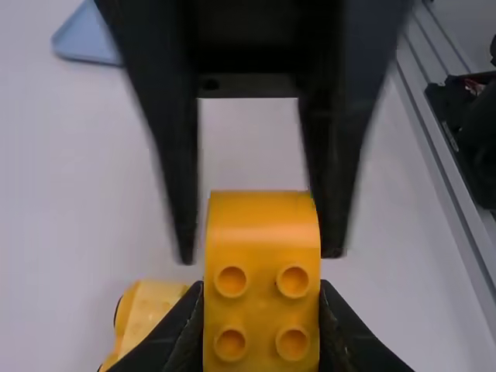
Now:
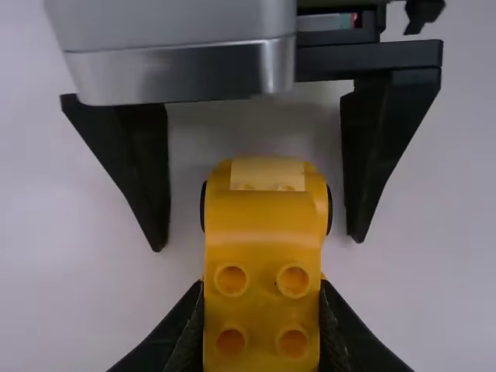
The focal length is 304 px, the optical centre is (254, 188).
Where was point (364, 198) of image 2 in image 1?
moved
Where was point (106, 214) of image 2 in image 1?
[74, 312]
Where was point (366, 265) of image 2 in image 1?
hidden
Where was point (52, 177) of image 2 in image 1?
[41, 282]
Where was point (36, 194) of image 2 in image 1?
[26, 295]
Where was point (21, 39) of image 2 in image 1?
[43, 186]
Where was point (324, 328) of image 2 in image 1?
on the gripper
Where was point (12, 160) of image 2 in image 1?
[15, 268]
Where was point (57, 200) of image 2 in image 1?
[41, 300]
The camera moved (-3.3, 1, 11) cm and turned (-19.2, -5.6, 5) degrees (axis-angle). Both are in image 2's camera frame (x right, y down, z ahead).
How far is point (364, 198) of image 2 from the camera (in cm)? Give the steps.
In image 1: it moved, so can't triangulate
Depth by eye ≈ 13.2 cm
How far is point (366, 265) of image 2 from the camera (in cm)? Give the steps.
In image 1: hidden, so can't triangulate
Depth by eye ≈ 15.9 cm
